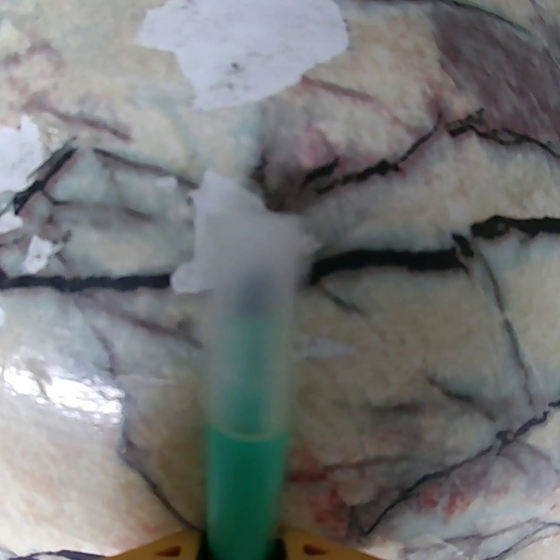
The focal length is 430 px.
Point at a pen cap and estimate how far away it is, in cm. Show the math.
Location: (260, 251)
Endpoints: (247, 438), (260, 213)
Span in the image = √((260 − 247)² + (438 − 213)²) = 225 px
True span ≈ 3.8 cm
Depth = focal length × true span / span in the image = 430 × 3.8 / 225 = 7.3 cm
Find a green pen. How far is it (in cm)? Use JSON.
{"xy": [255, 278], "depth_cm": 7.4}
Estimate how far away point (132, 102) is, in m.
0.067
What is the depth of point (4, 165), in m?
0.069
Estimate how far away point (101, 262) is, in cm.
7.4
